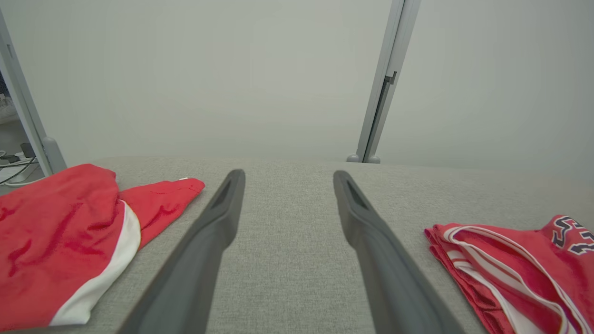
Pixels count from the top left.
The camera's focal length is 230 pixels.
Tell me which of the spot at pixel <278, 127> and the spot at pixel <325, 189> sits nearer to the lens. The spot at pixel <325, 189>.
How much further away from here is the spot at pixel <542, 244> than the spot at pixel <49, 243>? 4.8 cm.
For this image, determine the depth of the spot at pixel <343, 51>. 60.2 cm.
Quick one: the spot at pixel <423, 115> or the spot at pixel <337, 32>, which is farther out from the camera? The spot at pixel <423, 115>.
